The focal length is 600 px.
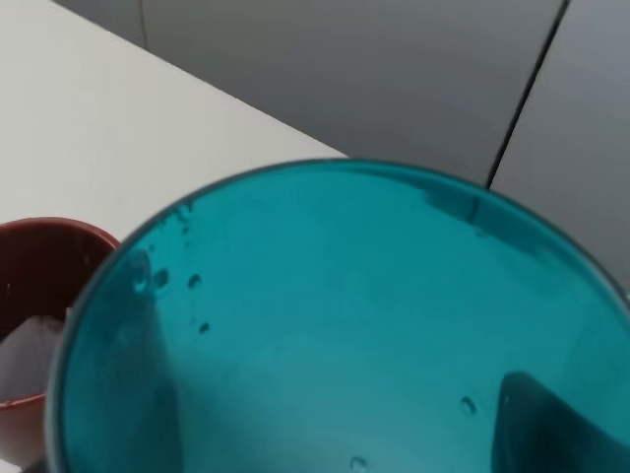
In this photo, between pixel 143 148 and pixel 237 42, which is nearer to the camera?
pixel 143 148

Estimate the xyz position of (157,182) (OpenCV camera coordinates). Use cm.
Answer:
(-9.7, -3.3, 36.5)

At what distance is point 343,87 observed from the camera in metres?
0.54

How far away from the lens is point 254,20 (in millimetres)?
544

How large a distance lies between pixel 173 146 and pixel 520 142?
276 millimetres

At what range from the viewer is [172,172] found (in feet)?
1.22

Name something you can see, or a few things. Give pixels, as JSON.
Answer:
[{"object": "teal cup", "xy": [335, 325]}, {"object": "red cup", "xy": [29, 311]}]

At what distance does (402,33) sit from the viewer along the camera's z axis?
477 millimetres

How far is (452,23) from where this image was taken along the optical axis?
44.9cm

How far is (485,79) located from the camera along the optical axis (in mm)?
465

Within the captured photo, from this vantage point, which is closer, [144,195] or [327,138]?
[144,195]

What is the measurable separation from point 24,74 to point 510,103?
1.145ft

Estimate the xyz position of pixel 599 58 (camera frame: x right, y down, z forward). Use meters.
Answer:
(0.190, -0.120, 0.408)

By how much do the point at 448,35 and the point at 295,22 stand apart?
137mm

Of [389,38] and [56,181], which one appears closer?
[56,181]

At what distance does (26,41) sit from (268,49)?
209 millimetres

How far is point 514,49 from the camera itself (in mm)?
435

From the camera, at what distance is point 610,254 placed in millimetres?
516
